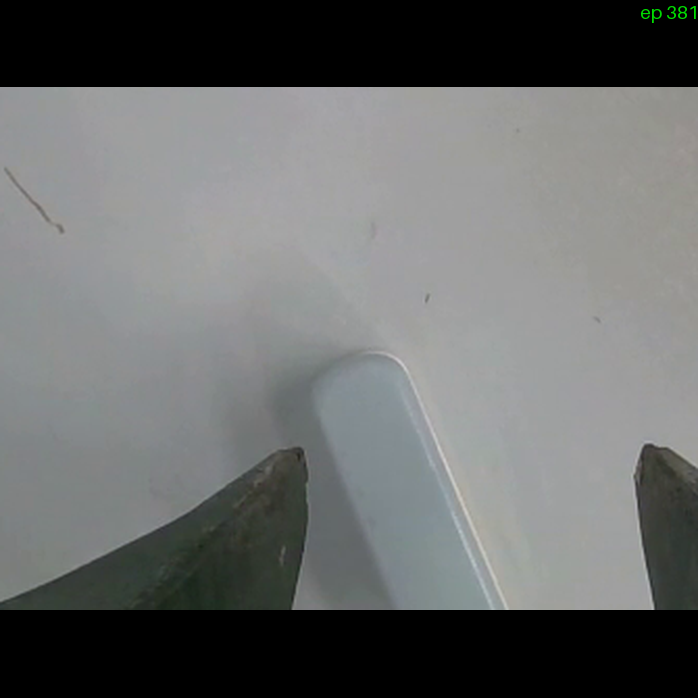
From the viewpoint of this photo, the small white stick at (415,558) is 23.6 cm away.
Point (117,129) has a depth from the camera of 25.7 cm.
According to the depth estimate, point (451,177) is 25.1 cm from the camera.
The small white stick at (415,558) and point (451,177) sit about 11.6 cm from each other.
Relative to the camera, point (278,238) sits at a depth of 25.4 cm.
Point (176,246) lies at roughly 25.6 cm from the camera.
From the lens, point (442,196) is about 25.2 cm away.
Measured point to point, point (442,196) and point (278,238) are 5.2 cm apart.
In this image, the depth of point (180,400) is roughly 25.6 cm.
